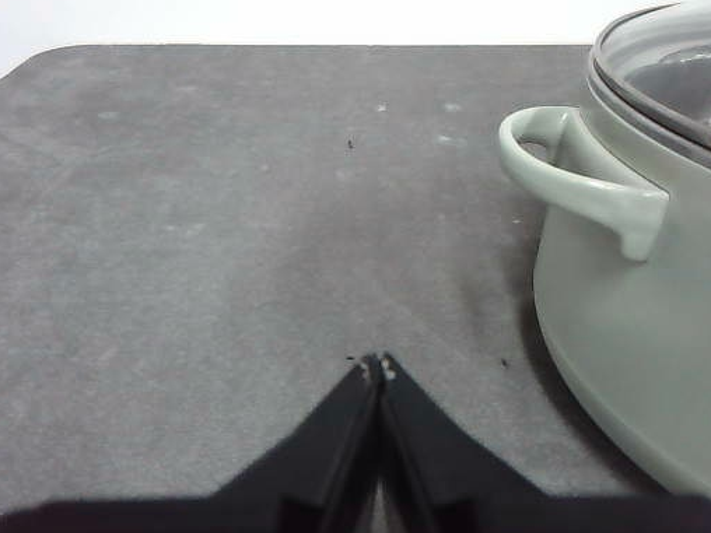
Q1. Please tell me whether the surface at (333, 25) or the surface at (382, 279) is farther from the camera.
A1. Comparing the surface at (333, 25) with the surface at (382, 279), the object at greater depth is the surface at (333, 25).

Q2. Let me check the distance from the surface at (416, 305) to the surface at (70, 11).
A2. Between the surface at (416, 305) and the surface at (70, 11), the distance is 0.612 metres.

Q3. Let me know the depth of the surface at (70, 11).
A3. The range from the camera to the surface at (70, 11) is 0.729 metres.

Q4. Tell me the depth offset from the surface at (67, 239) to the surface at (147, 20).
A4. The camera's distance to the surface at (147, 20) is greater than its distance to the surface at (67, 239) by 0.331 metres.

Q5. At what distance from the camera does the surface at (416, 305) appear?
A5. The distance from the camera to the surface at (416, 305) comes out to 0.341 metres.

Q6. Depth of the surface at (426, 167) from the viewer?
A6. Seen from the camera, the surface at (426, 167) lies at a depth of 0.478 metres.

